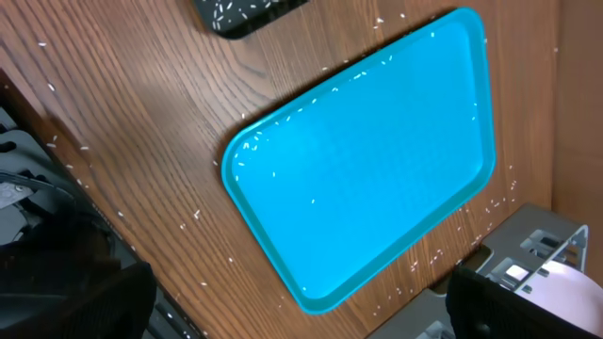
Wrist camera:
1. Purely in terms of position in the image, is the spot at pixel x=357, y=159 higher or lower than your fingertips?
In the image, the spot at pixel x=357, y=159 appears higher than the fingertips.
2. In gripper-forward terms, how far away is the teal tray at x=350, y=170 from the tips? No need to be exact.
296 millimetres in the pointing direction.
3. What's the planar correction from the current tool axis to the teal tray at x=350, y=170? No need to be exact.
It's 65 millimetres to the right and 108 millimetres down in the gripper's frame.
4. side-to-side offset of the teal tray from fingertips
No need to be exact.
Best guess: 65 millimetres to the right.
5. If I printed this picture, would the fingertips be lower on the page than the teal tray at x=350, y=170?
Yes.
